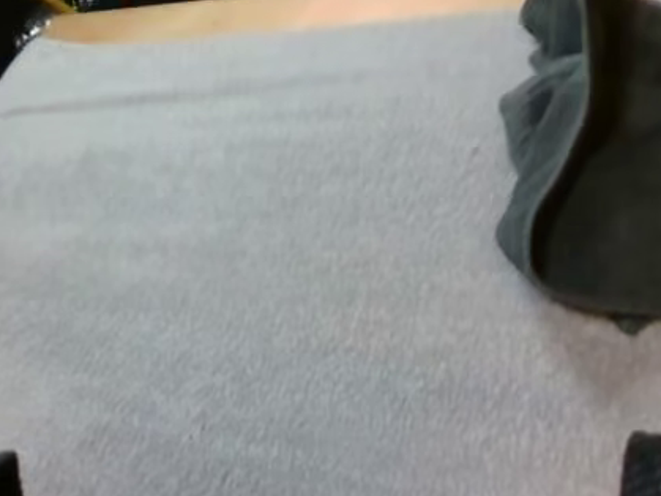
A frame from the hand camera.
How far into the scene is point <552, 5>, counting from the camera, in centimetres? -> 65.3 centimetres
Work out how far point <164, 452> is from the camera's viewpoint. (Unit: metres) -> 0.561 metres
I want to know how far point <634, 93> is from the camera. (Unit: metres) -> 0.586 metres
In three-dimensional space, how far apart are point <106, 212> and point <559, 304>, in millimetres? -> 389 millimetres
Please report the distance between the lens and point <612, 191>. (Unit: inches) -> 22.1 inches
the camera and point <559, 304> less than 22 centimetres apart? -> no
